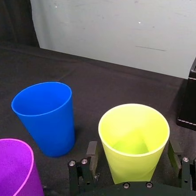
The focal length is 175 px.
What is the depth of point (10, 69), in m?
0.422
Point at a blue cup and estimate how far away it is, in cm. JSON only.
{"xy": [46, 117], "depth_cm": 17.2}
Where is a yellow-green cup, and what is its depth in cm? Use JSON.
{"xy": [134, 143], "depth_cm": 18.9}
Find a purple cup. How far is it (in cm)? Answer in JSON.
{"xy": [5, 167], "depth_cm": 15.5}
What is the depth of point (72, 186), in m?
0.137
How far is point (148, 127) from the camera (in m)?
0.176
